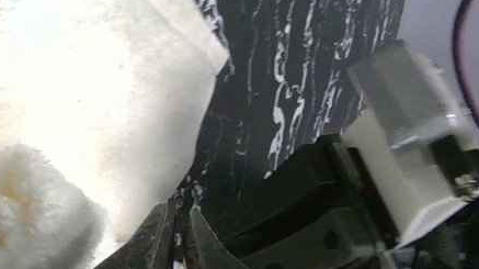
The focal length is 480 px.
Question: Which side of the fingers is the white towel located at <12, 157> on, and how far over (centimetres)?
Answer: 5.3 centimetres left

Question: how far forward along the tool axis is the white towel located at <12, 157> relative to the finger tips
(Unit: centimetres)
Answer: Approximately 1.5 centimetres

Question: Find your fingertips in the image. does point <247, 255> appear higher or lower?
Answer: Lower

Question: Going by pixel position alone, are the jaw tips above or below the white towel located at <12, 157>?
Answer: Below

